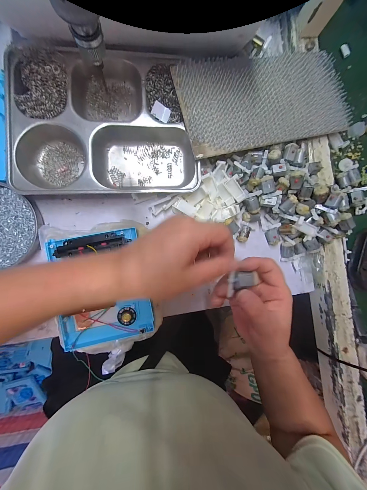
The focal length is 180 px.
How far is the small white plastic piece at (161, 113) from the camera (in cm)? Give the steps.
Edges: (152, 106), (169, 118)
Physical size ≈ 3.4 cm
Size in pixels = √((169 - 152)² + (118 - 106)²) = 21 px
Depth = focal length × physical size / size in pixels = 180 × 3.4 / 21 = 29.1 cm
